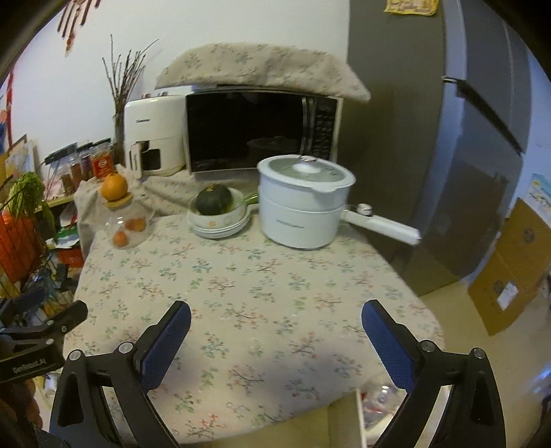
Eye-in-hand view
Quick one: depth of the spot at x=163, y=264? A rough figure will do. The spot at x=163, y=264 sits about 44cm away.
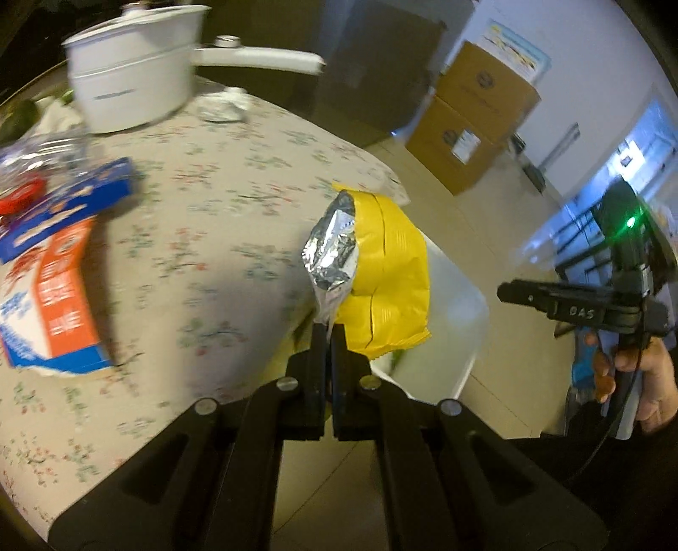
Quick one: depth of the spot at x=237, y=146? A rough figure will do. The spot at x=237, y=146 sits about 30cm away.
